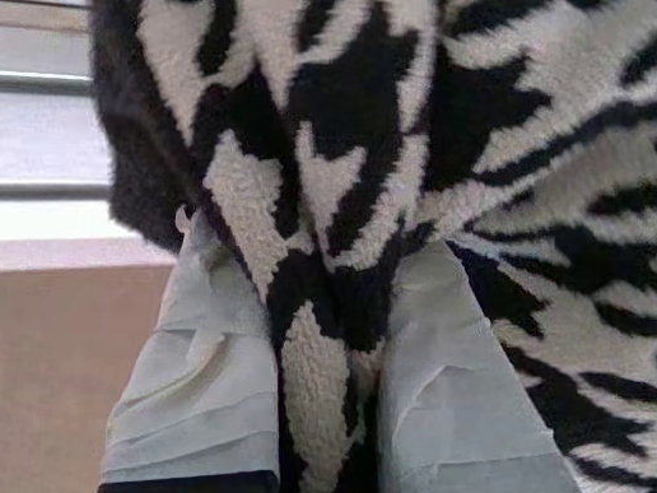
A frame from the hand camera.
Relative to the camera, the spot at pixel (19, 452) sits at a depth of 492 mm.
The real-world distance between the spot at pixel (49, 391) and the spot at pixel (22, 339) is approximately 43 mm.
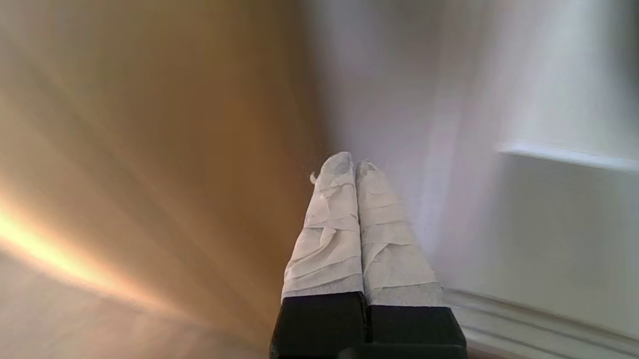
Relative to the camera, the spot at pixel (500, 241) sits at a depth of 829 mm.
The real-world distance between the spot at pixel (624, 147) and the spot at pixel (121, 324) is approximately 1017 mm.
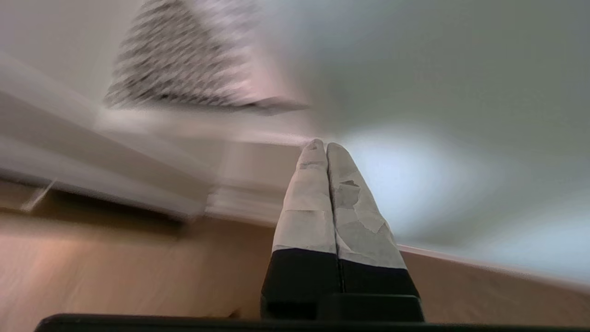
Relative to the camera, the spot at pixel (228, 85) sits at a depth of 408 mm.
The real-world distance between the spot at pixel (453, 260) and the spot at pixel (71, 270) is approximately 1365 mm.
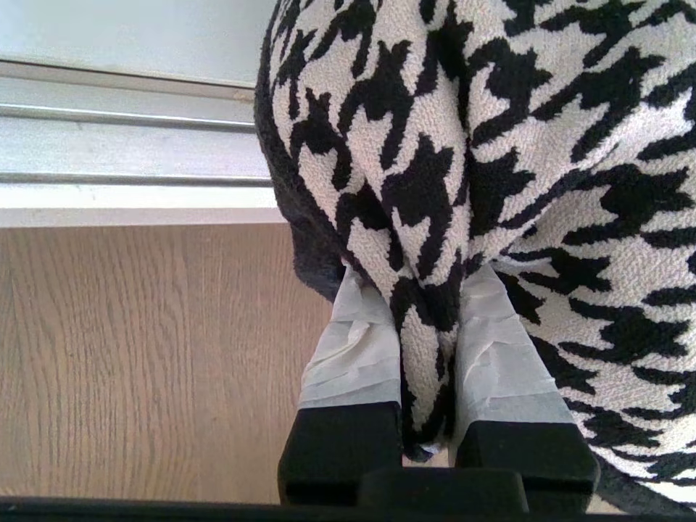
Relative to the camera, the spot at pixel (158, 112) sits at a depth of 418 mm.
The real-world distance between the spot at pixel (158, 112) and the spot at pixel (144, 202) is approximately 79 mm.
